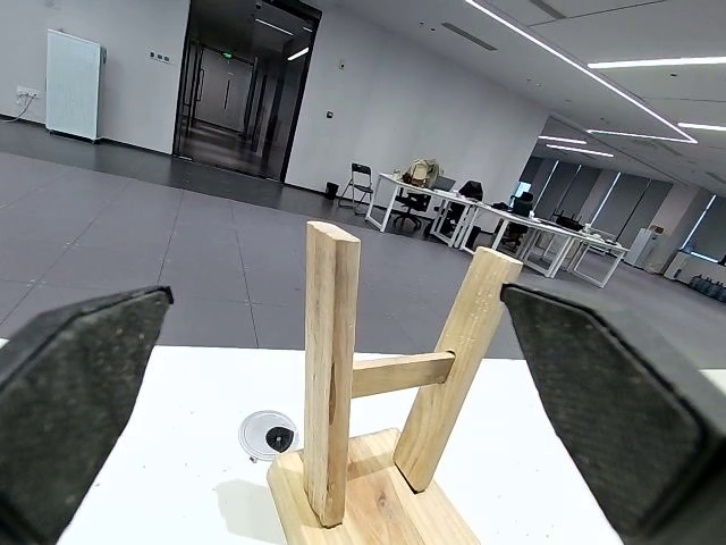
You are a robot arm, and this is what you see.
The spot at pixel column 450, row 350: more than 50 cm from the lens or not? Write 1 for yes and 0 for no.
0
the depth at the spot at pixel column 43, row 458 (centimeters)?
around 5.5 cm
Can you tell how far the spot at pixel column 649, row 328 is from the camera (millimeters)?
around 60 mm
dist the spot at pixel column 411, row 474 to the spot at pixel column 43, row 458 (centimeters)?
around 30.4 cm
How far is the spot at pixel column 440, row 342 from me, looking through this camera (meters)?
around 0.279 m
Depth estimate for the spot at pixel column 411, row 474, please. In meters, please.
around 0.306 m
